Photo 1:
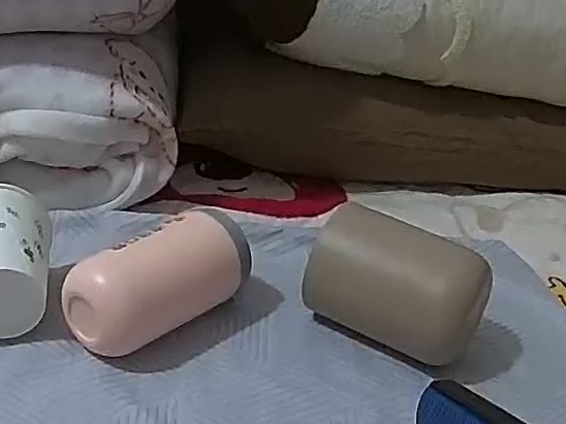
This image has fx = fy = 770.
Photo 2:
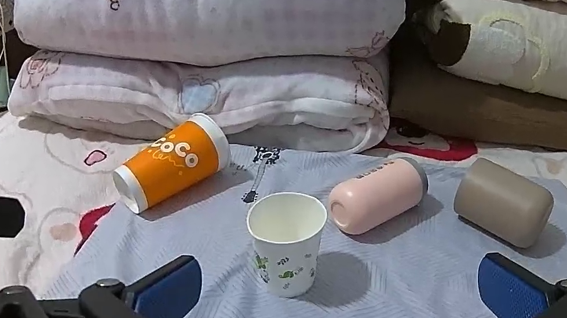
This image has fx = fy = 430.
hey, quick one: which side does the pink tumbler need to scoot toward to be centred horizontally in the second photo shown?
left
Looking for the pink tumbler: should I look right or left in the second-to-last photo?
left
